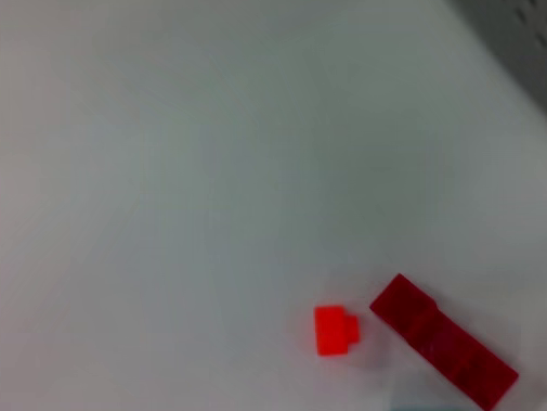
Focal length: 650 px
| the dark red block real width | 16 millimeters. |
